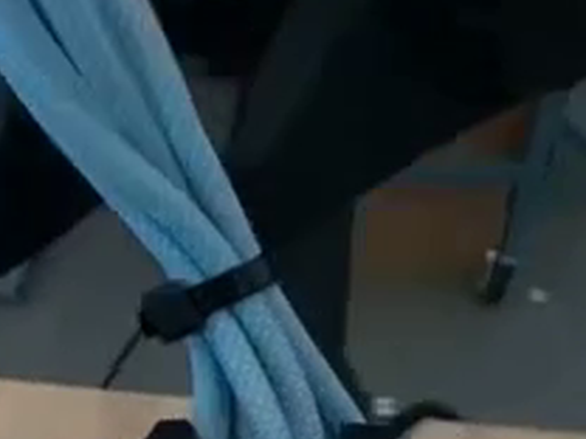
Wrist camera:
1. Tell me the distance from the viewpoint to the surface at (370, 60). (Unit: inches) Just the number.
4.8
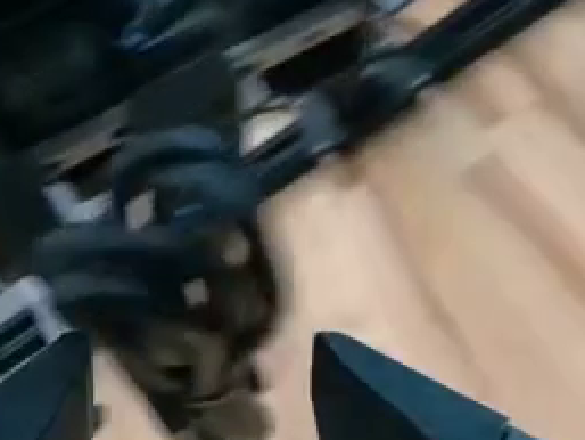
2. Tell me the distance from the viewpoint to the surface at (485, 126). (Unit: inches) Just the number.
25.8
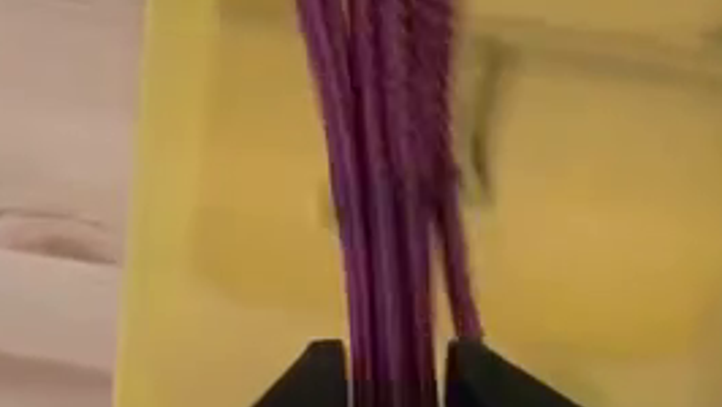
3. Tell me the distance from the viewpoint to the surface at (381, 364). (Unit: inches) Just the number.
4.0
